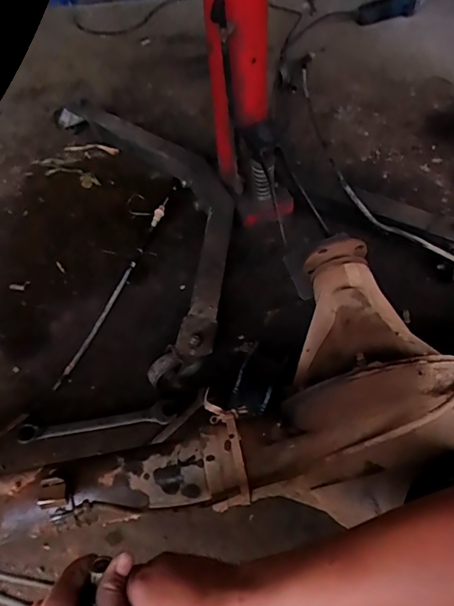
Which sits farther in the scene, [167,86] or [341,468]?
[167,86]

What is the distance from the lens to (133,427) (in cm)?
75.8

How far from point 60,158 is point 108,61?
0.428 metres

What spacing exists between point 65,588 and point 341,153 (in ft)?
3.325

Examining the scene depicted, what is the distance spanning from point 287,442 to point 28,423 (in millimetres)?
452

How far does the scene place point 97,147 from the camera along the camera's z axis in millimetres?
1139

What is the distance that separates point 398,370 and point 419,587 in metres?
0.227

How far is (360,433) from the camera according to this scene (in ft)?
1.573

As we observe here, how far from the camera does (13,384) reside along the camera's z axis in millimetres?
809

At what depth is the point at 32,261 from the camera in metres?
0.957

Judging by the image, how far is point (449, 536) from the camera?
0.964 feet

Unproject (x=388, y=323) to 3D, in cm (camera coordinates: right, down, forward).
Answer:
(20.3, 2.6, 59.2)

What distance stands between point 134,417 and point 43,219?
50.9cm

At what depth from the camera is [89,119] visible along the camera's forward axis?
43.54 inches

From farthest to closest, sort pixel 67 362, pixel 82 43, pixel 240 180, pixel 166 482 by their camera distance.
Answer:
1. pixel 82 43
2. pixel 240 180
3. pixel 67 362
4. pixel 166 482

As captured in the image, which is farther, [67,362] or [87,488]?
[67,362]

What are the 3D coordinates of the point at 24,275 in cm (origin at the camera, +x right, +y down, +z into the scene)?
(-40.3, -5.4, 93.7)

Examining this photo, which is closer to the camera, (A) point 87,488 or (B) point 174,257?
(A) point 87,488

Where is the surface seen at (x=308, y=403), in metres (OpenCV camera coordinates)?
(0.089, 0.111, 0.518)

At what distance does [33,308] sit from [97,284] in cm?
12.8

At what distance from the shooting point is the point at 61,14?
1.478 meters

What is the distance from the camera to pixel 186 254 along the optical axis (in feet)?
3.167

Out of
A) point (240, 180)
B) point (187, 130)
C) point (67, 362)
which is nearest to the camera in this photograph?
point (67, 362)
